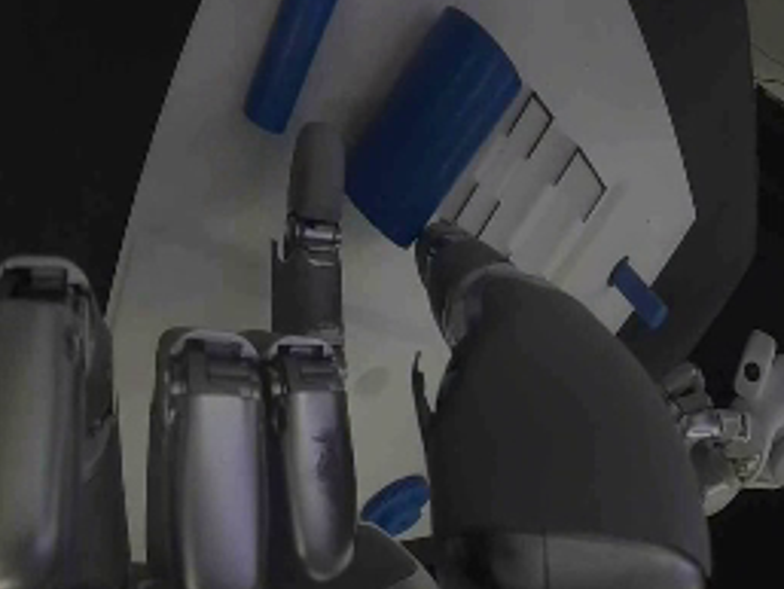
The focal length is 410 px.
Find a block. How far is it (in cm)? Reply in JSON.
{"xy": [431, 123], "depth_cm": 12.0}
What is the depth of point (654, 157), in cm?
22.1
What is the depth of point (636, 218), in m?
0.24
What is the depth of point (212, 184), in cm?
13.1
